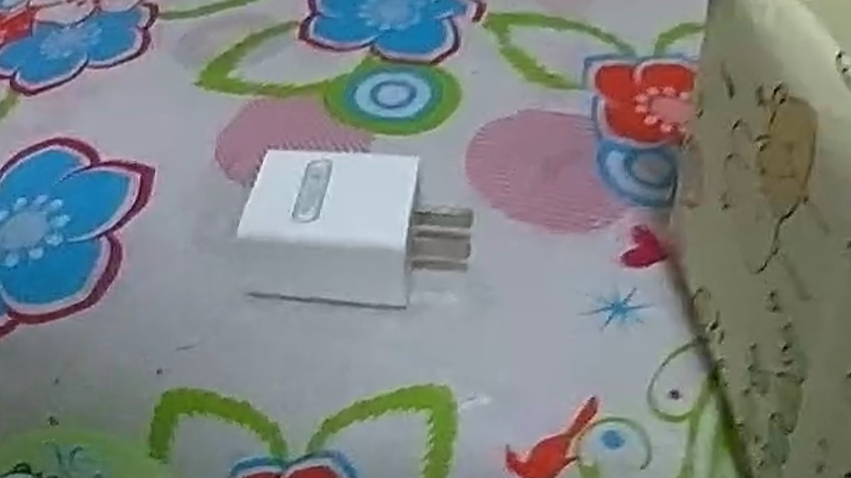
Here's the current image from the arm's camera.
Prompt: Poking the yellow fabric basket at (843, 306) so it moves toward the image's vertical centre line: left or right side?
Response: right

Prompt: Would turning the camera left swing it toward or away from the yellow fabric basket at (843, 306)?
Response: away from

